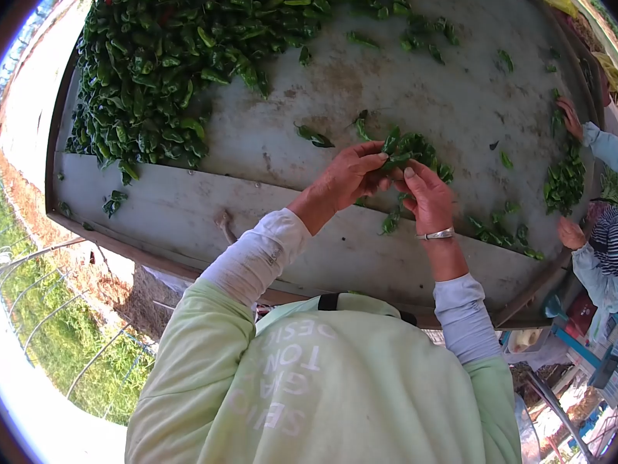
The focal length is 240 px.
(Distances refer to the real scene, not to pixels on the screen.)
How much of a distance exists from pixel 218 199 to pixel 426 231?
0.371 metres

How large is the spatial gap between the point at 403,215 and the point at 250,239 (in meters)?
0.283

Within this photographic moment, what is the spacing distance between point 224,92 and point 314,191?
301 mm

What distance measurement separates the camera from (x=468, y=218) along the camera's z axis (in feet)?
1.425

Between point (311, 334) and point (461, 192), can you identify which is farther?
point (461, 192)

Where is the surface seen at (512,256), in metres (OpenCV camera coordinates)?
(0.537, 0.065, 0.451)

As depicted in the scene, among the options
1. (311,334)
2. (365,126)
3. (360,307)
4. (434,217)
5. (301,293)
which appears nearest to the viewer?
(311,334)

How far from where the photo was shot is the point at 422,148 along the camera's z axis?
1.282ft

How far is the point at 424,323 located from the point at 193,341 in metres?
0.496

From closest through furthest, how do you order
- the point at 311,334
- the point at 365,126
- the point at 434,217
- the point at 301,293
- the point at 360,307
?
the point at 311,334 → the point at 434,217 → the point at 360,307 → the point at 365,126 → the point at 301,293

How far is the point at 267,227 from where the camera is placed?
0.301m

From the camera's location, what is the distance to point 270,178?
1.440 ft

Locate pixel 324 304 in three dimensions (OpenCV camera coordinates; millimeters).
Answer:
(24, 120, 380)

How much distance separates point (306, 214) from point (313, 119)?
0.674 feet

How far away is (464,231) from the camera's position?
0.446 metres

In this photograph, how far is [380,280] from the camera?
0.475 meters

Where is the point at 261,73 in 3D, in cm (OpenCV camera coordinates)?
(-9.2, -29.5, 36.6)

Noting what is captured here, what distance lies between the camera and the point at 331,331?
0.793 ft

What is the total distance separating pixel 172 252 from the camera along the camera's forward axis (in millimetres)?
488

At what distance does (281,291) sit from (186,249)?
23.3cm

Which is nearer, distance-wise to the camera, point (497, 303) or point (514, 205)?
point (514, 205)

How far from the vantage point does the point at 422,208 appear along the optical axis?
11.64 inches
